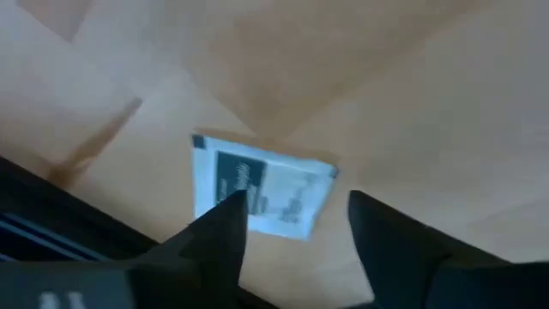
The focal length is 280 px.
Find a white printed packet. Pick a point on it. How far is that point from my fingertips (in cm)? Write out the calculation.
Where the fingertips would meet: at (302, 206), depth ≈ 11.0 cm
White printed packet: at (286, 181), depth ≈ 11.1 cm
Ahead = object depth − fingertip depth = 11.1 − 11.0 = 0.1 cm
Right of the fingertips ≈ -0.6 cm
Down from the fingertips ≈ -0.9 cm
Straight-line distance = √(ahead² + right² + down²) = √(0.1² + (-0.6)² + (-0.9)²) = 1.1 cm
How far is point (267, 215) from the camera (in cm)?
12.8
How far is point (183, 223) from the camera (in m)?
0.144
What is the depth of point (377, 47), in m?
0.074
